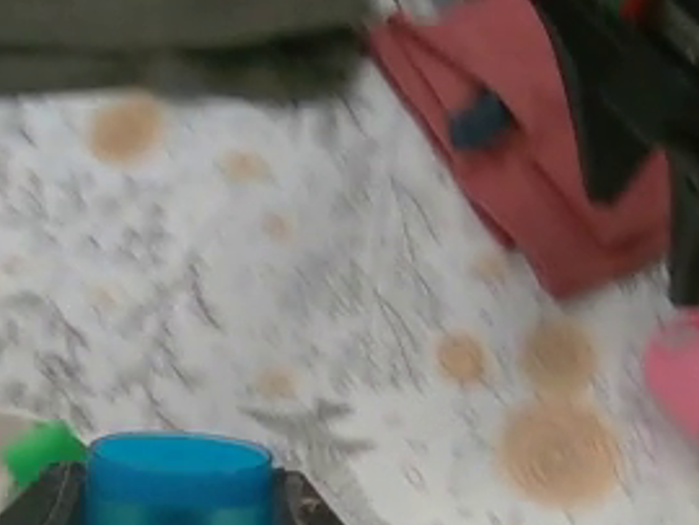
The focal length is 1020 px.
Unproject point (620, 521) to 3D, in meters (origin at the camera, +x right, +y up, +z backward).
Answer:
(0.103, -0.100, -0.404)

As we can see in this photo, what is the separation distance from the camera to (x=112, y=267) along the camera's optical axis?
1.581 feet

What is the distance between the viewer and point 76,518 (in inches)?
4.59

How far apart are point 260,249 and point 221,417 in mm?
84

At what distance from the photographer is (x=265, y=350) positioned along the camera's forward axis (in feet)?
1.49

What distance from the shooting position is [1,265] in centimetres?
48.9

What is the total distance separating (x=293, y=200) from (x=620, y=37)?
0.781ft

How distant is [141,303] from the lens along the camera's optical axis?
0.47m

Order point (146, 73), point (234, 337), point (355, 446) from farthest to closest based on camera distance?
1. point (146, 73)
2. point (234, 337)
3. point (355, 446)

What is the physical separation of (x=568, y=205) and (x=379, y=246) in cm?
8.2

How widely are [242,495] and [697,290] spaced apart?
248 millimetres

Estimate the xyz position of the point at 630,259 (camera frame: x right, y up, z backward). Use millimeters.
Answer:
(114, 0, -446)

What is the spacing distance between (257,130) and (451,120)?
0.10m

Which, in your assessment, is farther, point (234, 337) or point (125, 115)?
point (125, 115)

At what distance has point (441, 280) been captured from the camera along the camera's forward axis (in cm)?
45.9

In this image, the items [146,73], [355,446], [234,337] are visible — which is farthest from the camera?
[146,73]

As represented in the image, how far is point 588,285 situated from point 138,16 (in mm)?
253

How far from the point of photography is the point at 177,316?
0.47 metres

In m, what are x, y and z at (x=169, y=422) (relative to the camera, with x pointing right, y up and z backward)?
(-0.079, -0.071, -0.441)

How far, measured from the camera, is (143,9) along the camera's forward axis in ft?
1.68

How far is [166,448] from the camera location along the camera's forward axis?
138 mm

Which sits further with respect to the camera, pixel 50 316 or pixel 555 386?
pixel 50 316

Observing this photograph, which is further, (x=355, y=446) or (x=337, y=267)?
(x=337, y=267)
